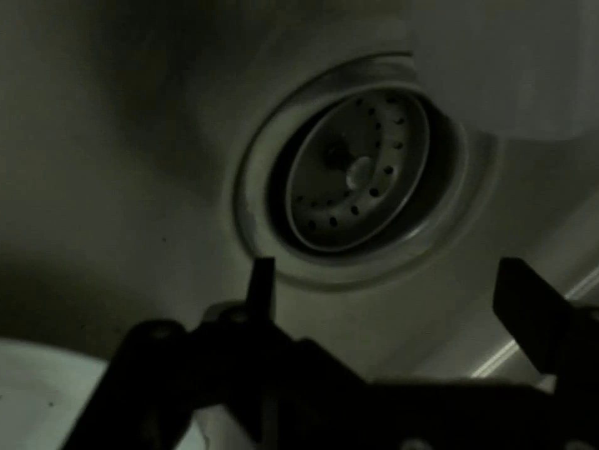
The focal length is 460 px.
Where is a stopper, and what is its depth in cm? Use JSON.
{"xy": [359, 174], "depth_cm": 18.6}
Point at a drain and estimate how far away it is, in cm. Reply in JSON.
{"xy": [340, 269], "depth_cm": 21.7}
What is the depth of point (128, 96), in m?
0.138
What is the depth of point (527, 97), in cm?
10.3
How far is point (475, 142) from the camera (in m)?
0.190
